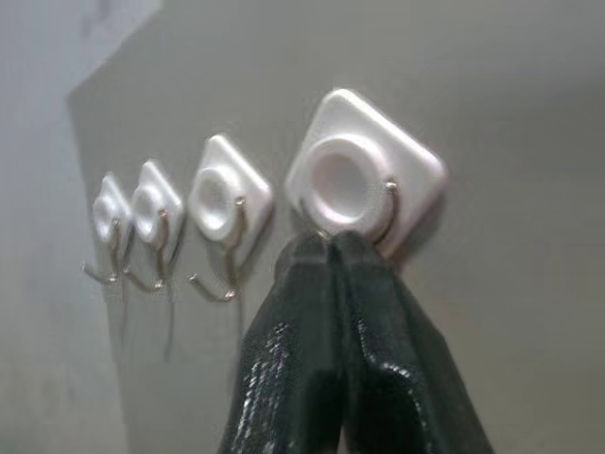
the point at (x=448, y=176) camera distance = 0.093 metres.
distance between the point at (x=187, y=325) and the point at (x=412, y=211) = 0.128 metres.
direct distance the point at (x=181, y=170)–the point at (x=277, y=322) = 0.125 metres.
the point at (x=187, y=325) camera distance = 0.182 metres.
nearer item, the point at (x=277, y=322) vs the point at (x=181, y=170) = The point at (x=277, y=322).
